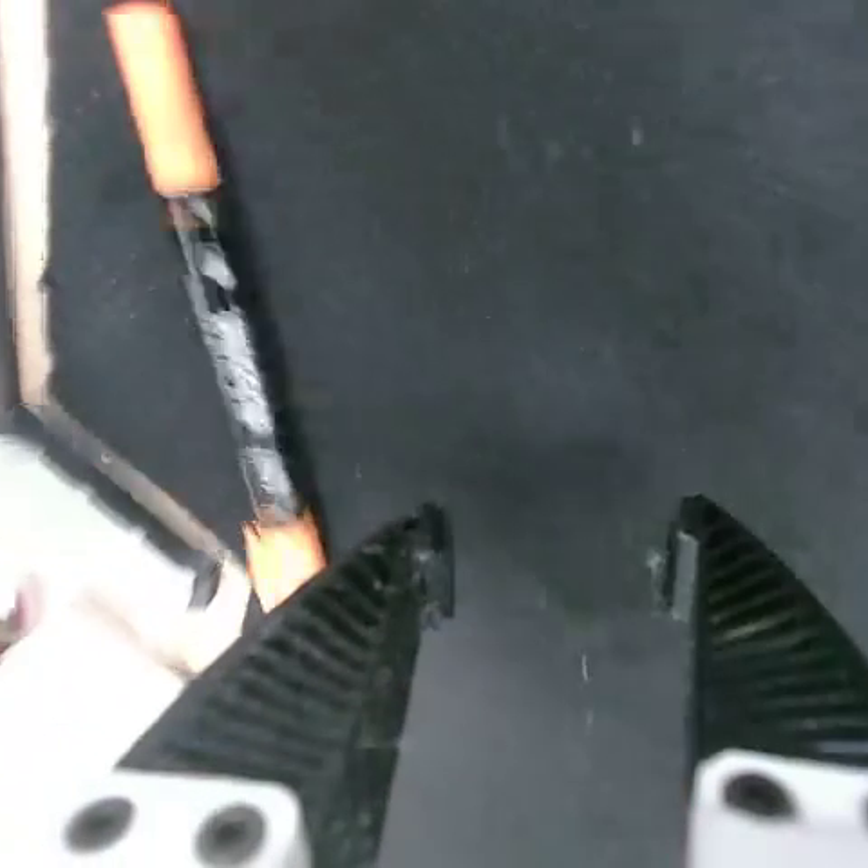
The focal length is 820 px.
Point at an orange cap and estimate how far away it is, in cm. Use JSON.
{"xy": [150, 53], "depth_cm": 12.9}
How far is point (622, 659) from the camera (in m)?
0.189
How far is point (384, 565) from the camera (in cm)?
12.0
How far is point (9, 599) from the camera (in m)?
0.197
